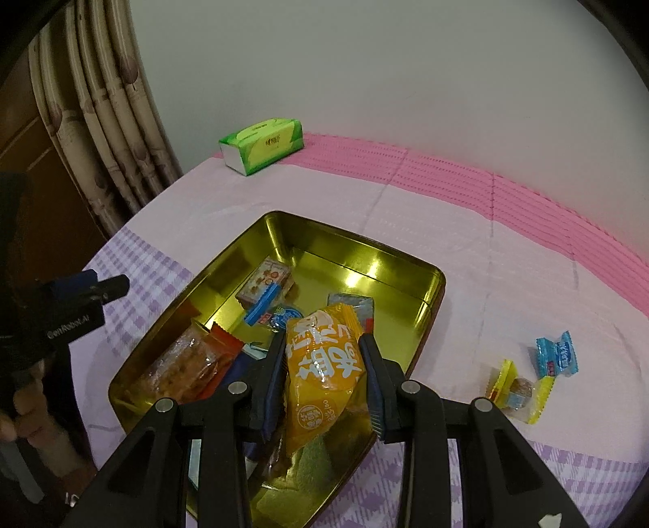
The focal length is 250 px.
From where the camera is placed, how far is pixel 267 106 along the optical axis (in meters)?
0.495

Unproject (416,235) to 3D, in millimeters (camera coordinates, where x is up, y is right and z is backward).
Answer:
(44, 107, -268)

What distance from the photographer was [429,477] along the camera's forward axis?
0.040 meters

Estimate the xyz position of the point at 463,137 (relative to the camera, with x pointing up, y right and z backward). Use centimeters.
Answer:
(23.7, 24.4, -33.5)

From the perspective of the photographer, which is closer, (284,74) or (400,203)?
(400,203)

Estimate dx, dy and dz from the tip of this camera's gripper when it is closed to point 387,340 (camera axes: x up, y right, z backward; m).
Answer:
(-0.018, 0.052, -0.066)

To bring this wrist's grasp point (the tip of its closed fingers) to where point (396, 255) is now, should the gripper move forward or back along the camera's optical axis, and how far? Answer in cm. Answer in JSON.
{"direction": "forward", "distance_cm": 6.2}

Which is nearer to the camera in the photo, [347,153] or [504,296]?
[504,296]

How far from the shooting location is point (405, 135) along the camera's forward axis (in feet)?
1.301

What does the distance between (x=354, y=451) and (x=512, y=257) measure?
0.863ft

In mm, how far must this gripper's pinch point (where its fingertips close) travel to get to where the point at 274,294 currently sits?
92

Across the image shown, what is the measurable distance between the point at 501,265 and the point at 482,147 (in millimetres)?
244

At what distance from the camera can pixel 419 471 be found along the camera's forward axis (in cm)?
4.3

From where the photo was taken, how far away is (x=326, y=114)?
449 millimetres

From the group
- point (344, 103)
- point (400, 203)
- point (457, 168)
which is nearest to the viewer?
point (400, 203)

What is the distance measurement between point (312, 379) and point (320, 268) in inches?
6.57

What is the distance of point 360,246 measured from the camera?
21.0 cm

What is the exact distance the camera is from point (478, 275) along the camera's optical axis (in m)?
0.224

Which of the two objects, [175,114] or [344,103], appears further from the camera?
[175,114]

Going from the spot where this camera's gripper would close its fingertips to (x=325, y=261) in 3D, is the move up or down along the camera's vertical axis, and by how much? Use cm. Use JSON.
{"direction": "up", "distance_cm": 5.0}

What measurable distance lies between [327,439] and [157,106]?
45.55 inches

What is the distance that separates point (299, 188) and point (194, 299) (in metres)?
0.228

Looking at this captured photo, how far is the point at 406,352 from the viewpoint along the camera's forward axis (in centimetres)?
18.6

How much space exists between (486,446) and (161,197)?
0.571 m

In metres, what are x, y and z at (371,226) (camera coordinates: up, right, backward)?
(0.055, 0.056, -0.284)

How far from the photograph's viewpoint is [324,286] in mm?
237

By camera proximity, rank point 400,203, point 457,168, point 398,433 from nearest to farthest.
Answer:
point 398,433, point 400,203, point 457,168
